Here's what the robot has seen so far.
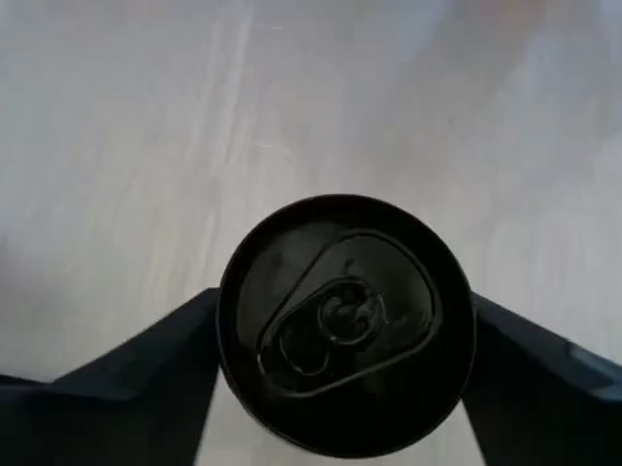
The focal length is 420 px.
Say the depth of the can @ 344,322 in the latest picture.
Depth: 9.1 cm.
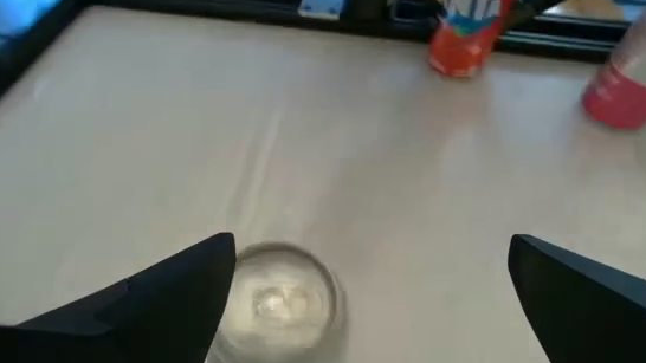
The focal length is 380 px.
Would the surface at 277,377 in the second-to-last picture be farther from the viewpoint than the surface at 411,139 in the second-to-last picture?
no
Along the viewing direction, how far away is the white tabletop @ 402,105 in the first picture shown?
Estimated at 30.1 cm.
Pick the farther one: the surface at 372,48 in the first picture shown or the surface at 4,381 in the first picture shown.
The surface at 372,48 in the first picture shown, I'd say.
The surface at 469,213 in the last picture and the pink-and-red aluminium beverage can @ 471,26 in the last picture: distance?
Around 18.9 cm.
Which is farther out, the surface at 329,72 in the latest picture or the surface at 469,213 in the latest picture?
The surface at 329,72 in the latest picture, it's more distant.
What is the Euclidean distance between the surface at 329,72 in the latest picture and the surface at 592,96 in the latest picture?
About 28.1 cm apart.
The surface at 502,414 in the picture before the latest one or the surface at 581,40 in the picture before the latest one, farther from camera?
The surface at 581,40 in the picture before the latest one, I'd say.
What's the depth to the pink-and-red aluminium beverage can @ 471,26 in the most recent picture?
It's 37.9 cm away.
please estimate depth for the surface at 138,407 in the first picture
Somewhere near 5.9 cm.
